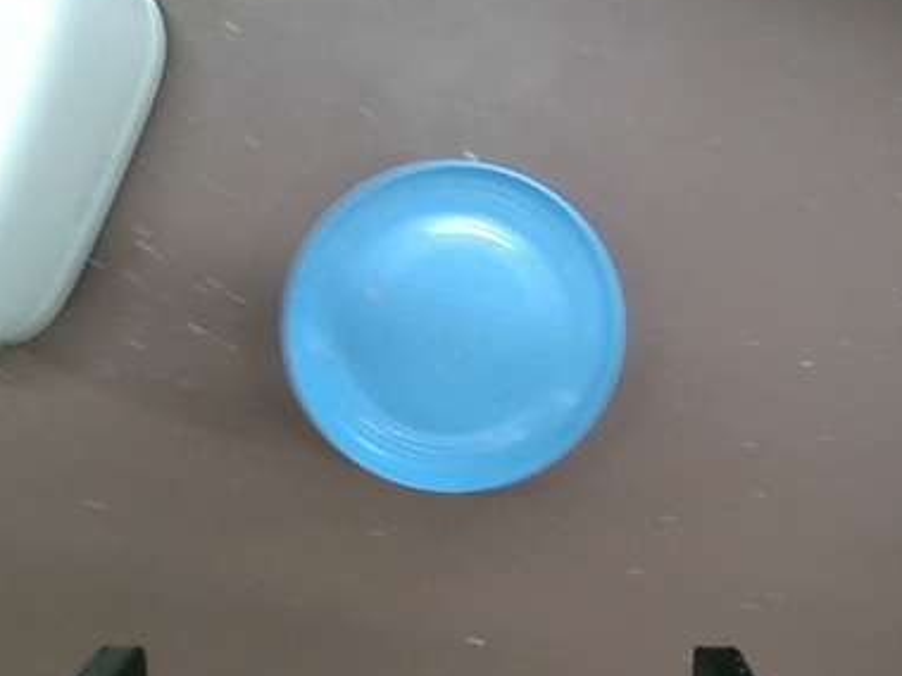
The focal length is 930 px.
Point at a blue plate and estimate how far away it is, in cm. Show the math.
Location: (455, 317)
Edges: (282, 327), (624, 327)
Size in pixels = 624 - 282 = 342 px
Physical size: about 19.9 cm
Distance = focal length * physical size / size in pixels = 930 * 19.9 / 342 = 54.1 cm
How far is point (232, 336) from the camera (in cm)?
55.2
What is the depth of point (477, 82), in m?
0.539
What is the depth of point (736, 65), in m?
0.551
